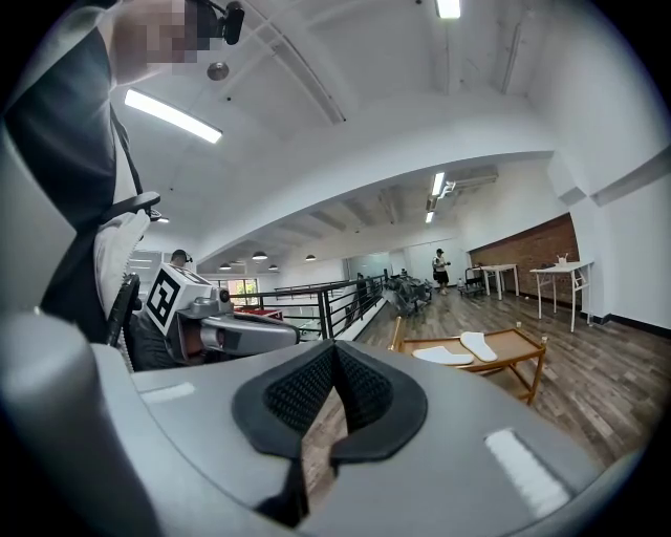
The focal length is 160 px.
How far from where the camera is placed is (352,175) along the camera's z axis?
1.875 m

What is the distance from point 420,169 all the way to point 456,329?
7.901ft

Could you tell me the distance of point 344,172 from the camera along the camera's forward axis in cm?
193.1

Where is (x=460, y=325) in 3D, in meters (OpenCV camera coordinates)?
(2.095, 1.079, 2.169)

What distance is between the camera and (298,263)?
5.646 m

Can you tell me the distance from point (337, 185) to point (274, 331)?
2.118 meters

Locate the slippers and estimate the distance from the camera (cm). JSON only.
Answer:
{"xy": [444, 355], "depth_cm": 55.7}

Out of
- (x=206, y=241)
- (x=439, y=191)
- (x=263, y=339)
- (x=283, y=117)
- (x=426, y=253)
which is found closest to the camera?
(x=263, y=339)

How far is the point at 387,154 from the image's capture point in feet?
5.507

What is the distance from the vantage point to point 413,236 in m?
5.536

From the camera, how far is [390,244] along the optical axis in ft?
18.064

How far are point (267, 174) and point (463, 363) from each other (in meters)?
3.520

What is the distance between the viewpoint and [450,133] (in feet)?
4.329

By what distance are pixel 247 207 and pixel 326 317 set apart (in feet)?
8.616

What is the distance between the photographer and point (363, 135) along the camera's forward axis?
182.5cm

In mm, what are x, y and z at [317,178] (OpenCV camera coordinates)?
(-285, -1204, 2129)

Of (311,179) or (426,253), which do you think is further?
(426,253)

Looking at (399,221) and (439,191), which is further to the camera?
(399,221)
